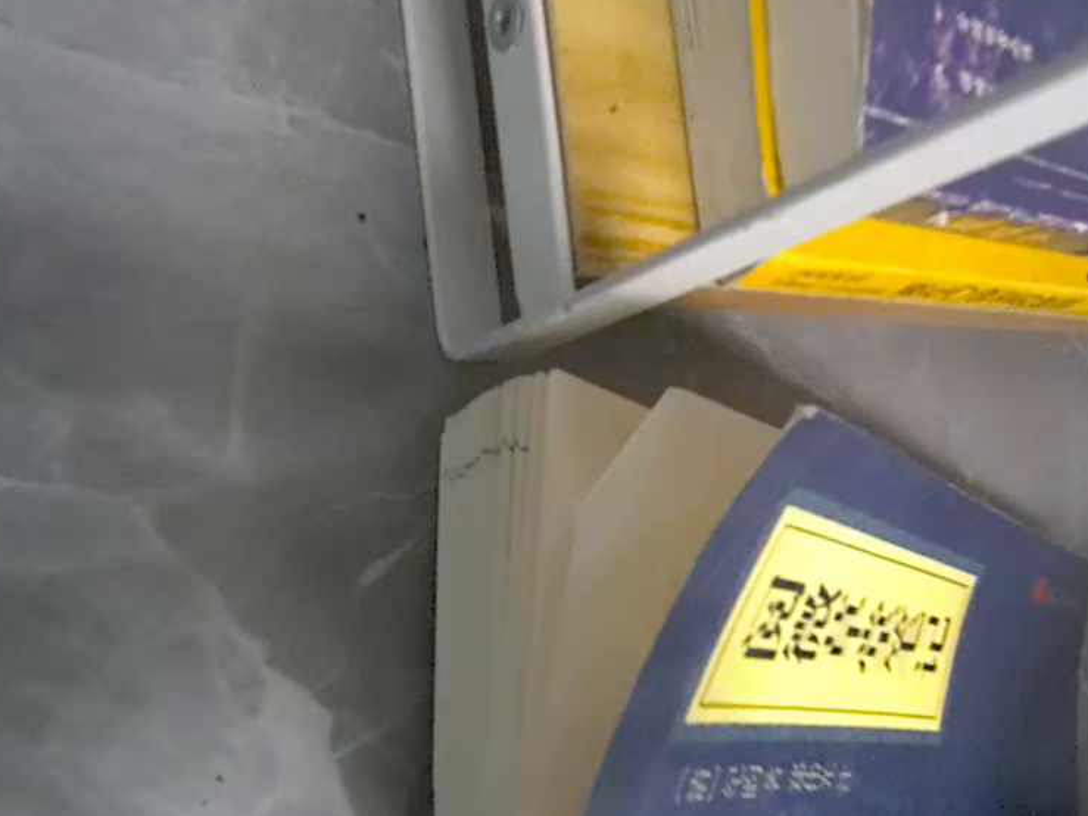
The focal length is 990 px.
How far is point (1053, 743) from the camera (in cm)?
23.9
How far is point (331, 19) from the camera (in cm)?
15.4
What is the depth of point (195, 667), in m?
0.133
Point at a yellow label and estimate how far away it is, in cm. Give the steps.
Location: (839, 635)
Endpoints: (811, 726), (884, 540)
Size in pixels = √((884 - 811)² + (726 - 540)²) = 200 px
True size ≈ 3.0 cm
Distance from the camera = focal length × true size / size in pixels = 990 × 3.0 / 200 = 14.8 cm
